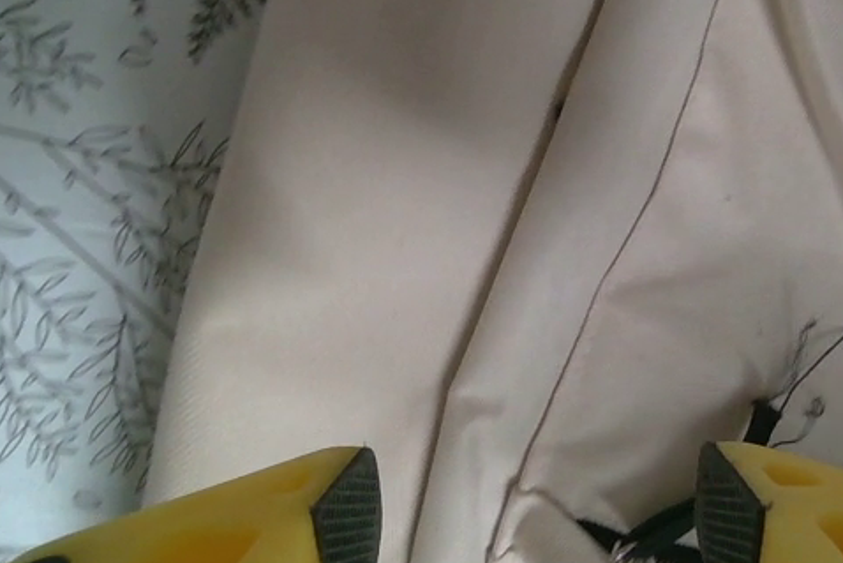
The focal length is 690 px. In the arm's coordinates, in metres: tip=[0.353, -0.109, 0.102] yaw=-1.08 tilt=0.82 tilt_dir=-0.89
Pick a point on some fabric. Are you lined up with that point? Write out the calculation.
Fabric: at (538, 549)
Going straight down, the gripper lands at: (328, 347)
Error right in the picture: about 0.039 m
Error up in the picture: about -0.064 m
Picture right, in the arm's axes = (cos(yaw), sin(yaw)) = (cos(-1.08), sin(-1.08)) = (0.471, -0.882)
Picture up, in the arm's axes = (-sin(yaw), cos(yaw)) = (0.882, 0.471)
Move = error right * picture right + error up * picture up = 0.039 * (0.471, -0.882) + (-0.064) * (0.882, 0.471) = (-0.038, -0.065) m
Goal = tip + move = (0.353, -0.109) + (-0.038, -0.065) = (0.315, -0.174) m
Length of the move = sqrt((-0.038)^2 + (-0.065)^2) = 0.075 m
Lined up (within 0.02 m)? 0.075 >= 0.02, so no
